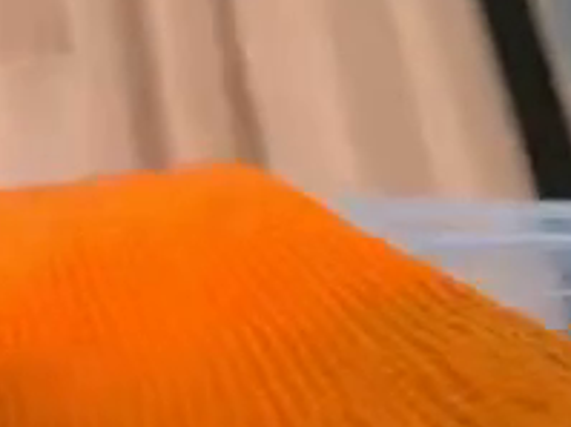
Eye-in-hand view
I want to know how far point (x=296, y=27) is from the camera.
19.1 in

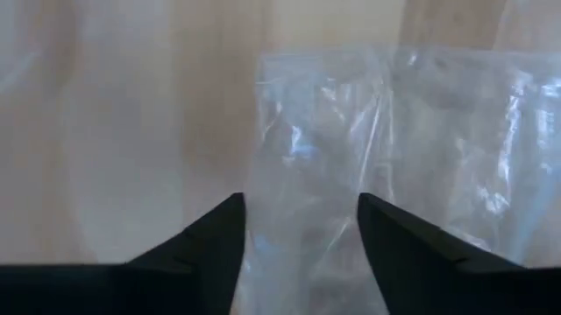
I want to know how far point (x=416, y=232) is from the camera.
2.8 in

